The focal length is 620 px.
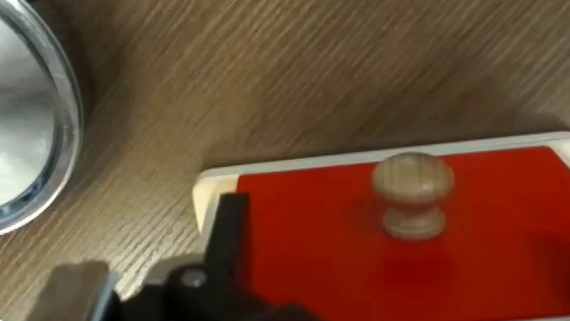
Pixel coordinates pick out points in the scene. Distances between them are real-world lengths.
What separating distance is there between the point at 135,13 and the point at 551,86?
6.02 inches

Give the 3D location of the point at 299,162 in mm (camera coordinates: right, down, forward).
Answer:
(6, 1, 236)

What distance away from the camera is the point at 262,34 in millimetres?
221

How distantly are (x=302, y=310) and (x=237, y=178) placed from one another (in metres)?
0.137

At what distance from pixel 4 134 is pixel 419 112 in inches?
5.77

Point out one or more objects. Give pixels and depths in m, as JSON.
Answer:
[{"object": "knob", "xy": [413, 187], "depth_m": 0.175}]

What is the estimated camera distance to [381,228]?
0.185 meters

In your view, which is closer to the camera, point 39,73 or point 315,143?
point 39,73

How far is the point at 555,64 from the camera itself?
0.715 ft

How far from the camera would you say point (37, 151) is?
8.64 inches

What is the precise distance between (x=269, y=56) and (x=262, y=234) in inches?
2.71

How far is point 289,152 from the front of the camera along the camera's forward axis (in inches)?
9.44

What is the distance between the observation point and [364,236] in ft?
0.599

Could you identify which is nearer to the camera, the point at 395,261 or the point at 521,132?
the point at 395,261

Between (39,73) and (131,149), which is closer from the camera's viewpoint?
(39,73)

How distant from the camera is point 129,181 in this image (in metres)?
0.251

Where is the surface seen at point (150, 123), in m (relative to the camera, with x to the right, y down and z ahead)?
(-0.051, -0.014, 0.239)

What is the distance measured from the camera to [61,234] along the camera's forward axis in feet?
0.864
